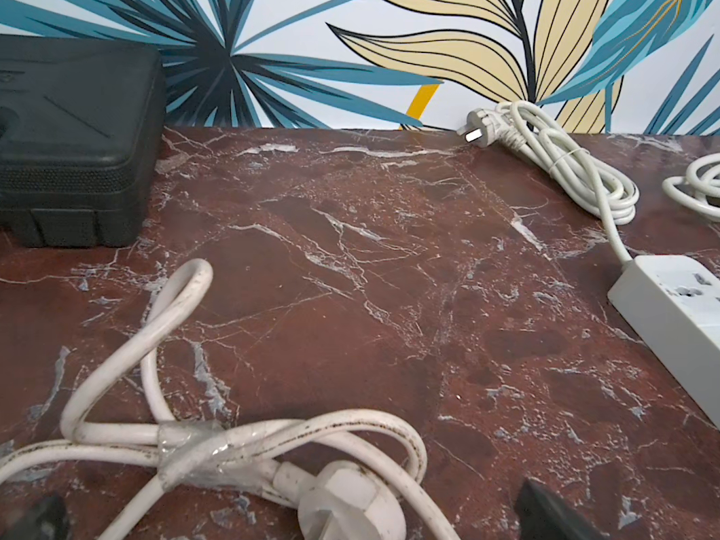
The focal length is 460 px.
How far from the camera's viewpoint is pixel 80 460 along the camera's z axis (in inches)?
7.08

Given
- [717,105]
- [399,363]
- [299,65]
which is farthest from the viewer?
[717,105]

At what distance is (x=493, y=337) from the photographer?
28.3cm

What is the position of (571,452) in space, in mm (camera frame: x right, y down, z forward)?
(99, 81, 239)

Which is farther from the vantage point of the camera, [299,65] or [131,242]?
[299,65]

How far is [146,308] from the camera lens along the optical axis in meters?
0.24

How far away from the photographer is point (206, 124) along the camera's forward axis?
42.7 centimetres

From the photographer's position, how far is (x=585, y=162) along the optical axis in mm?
417

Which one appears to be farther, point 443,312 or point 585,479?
point 443,312

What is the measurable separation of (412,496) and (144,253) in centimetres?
20.0

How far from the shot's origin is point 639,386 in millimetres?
281

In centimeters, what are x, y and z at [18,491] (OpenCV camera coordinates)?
(-13.5, 8.2, 16.6)

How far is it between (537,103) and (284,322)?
0.43 meters

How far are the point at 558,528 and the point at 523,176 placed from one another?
38.9cm

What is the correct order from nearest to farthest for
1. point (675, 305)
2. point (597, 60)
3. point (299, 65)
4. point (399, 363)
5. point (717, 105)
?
point (399, 363) < point (675, 305) < point (299, 65) < point (597, 60) < point (717, 105)

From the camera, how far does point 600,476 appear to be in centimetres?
23.3

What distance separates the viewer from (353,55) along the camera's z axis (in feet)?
1.44

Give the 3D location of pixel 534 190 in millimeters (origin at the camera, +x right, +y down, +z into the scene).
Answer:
(149, -66, 425)

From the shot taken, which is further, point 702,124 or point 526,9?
point 702,124

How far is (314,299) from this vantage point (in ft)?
0.90

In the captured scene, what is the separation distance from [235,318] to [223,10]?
273 mm

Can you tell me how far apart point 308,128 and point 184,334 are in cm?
28.9

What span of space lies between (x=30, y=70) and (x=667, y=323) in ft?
1.39
